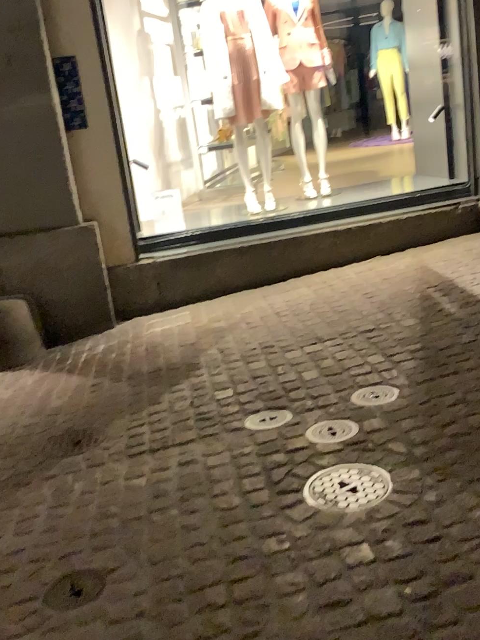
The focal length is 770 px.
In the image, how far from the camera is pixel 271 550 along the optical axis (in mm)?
2354

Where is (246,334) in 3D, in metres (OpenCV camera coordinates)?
(0.04, 0.08, 4.39)

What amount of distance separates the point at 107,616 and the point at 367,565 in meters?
0.74

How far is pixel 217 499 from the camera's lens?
273 centimetres

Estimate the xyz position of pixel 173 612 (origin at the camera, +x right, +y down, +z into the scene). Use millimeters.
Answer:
(-184, 802, 2164)

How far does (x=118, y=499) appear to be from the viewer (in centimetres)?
289

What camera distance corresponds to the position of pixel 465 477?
2.55m

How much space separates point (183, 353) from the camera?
14.1 feet

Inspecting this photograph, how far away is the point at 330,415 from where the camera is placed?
323 centimetres

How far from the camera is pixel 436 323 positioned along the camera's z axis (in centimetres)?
399

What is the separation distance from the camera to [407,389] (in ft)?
10.9

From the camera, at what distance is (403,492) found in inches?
100

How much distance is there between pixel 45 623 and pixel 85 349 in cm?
264

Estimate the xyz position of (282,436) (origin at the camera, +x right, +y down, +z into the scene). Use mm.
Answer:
(171, 466, 3117)
